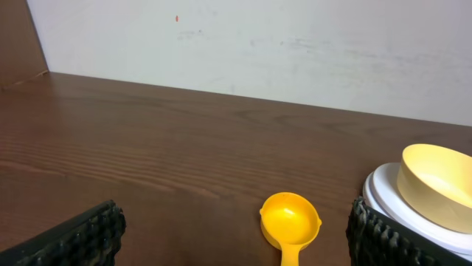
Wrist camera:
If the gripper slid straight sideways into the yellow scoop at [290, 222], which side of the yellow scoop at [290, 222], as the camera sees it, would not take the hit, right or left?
right

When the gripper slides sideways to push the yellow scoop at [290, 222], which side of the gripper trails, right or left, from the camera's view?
left

